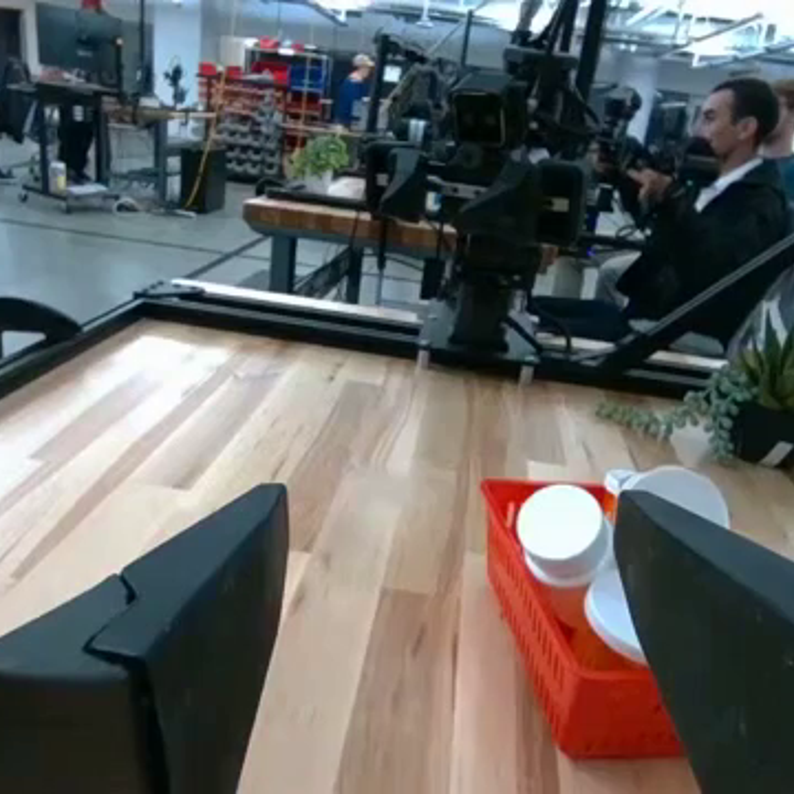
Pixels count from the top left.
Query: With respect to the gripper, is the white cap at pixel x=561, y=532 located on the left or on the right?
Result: Right.
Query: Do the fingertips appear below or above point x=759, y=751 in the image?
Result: The fingertips appear above point x=759, y=751 in the image.
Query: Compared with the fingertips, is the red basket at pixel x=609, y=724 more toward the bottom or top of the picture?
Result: The red basket at pixel x=609, y=724 is closer to the bottom edge than the fingertips.
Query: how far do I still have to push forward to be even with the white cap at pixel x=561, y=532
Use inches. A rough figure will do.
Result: It's 7 in.
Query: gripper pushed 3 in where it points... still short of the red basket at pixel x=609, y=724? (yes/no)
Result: Yes.
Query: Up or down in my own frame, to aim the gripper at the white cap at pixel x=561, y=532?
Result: It's down in the gripper's frame.
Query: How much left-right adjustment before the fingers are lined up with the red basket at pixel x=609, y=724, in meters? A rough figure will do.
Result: It's 0.07 m to the right.
